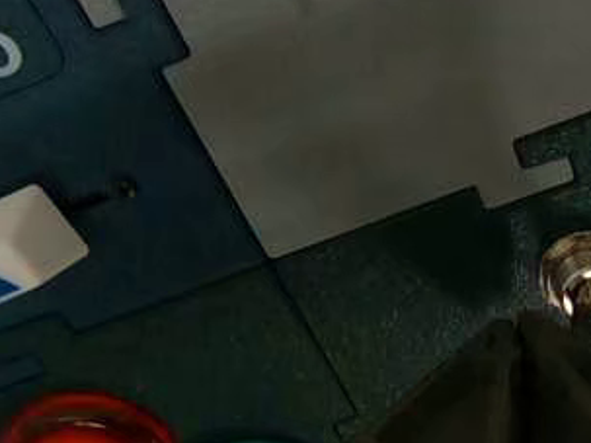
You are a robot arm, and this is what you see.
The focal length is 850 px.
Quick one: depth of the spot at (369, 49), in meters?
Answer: 0.128
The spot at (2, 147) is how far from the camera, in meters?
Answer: 0.140
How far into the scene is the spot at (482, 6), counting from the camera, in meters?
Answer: 0.123
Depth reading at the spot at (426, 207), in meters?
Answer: 0.141
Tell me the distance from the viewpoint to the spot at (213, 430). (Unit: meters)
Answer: 0.168
